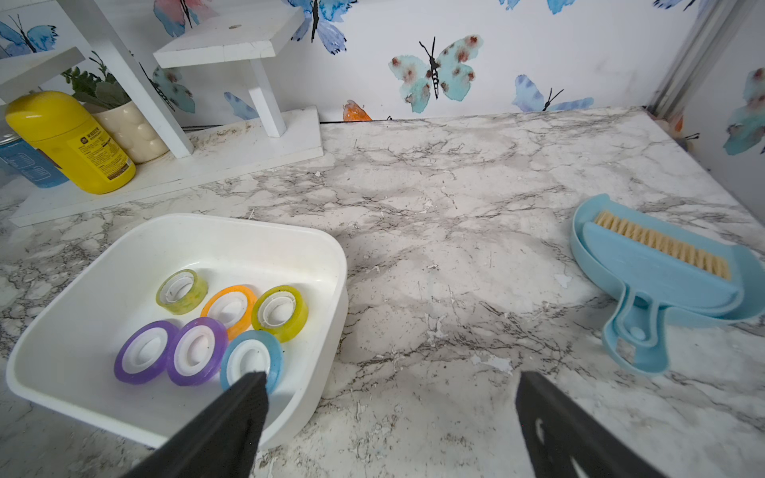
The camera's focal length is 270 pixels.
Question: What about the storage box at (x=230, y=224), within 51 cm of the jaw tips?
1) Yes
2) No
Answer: 1)

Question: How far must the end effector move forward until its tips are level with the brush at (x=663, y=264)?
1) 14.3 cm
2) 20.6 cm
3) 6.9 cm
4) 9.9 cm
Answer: 1)

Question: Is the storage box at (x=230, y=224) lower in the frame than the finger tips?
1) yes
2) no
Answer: 2)

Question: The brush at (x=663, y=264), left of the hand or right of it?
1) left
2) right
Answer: 2)

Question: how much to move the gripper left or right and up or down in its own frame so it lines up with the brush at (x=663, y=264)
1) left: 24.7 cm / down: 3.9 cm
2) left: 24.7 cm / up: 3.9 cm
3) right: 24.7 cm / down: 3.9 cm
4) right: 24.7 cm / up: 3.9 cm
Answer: 3)

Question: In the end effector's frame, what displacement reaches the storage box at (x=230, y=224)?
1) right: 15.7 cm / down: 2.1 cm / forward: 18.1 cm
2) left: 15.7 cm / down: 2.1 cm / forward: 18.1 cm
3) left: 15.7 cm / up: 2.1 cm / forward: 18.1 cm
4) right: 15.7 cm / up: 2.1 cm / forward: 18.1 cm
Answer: 2)

